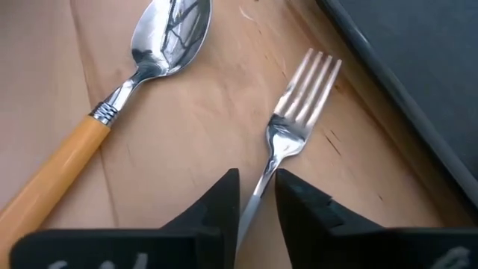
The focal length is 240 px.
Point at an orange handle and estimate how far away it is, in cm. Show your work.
Position in the image: (24, 214)
Edge pixels: (31, 179), (58, 200)
Apparent size = √((58 − 31)² + (200 − 179)²) = 34 px
Actual size ≈ 1.4 cm
Distance = focal length × actual size ÷ apparent size = 240 × 1.4 ÷ 34 = 9.9 cm
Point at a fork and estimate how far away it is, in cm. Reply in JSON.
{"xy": [289, 129], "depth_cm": 11.5}
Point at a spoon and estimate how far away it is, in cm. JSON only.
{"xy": [173, 23], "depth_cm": 12.0}
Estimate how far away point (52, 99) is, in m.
0.118
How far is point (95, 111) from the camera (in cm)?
10.8
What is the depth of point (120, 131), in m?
0.113
